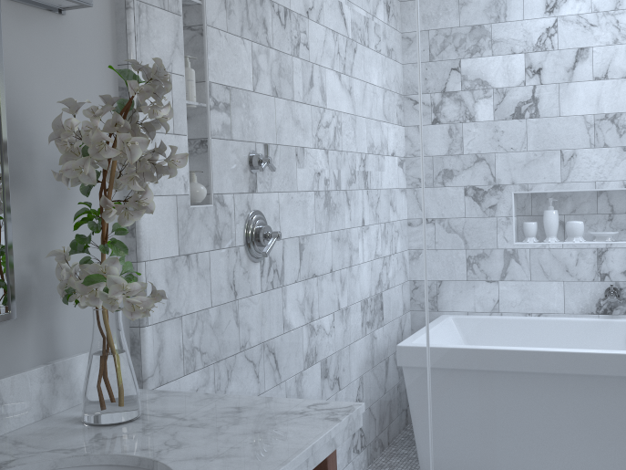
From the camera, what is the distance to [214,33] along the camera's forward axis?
5549mm

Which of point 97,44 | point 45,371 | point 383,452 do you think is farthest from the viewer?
point 383,452

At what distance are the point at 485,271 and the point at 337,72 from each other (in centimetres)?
181

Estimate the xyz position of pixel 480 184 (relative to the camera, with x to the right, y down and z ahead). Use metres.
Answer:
(1.25, -0.37, 5.99)

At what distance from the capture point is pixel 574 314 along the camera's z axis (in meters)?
5.40

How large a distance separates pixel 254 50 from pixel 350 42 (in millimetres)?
884

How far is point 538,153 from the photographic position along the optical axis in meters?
5.88

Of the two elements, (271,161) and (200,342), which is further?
(271,161)

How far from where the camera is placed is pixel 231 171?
5.20 meters

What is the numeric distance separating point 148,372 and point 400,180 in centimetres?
437

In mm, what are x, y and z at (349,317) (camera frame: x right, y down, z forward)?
(239, 536, 5292)

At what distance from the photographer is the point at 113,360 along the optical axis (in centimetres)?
166

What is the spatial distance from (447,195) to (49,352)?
463cm

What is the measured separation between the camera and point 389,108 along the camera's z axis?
6.30 m

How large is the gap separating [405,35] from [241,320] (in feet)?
10.1

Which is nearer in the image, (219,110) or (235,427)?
(235,427)

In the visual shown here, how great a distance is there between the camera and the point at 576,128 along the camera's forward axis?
5.83 m

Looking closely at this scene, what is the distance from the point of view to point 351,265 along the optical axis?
17.9 ft

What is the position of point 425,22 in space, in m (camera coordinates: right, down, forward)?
(0.93, -1.75, 6.61)

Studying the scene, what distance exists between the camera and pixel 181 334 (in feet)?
15.4

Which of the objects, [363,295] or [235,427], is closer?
[235,427]

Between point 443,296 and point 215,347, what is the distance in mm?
1909

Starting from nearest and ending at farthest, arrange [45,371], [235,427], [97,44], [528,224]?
[235,427] → [45,371] → [97,44] → [528,224]
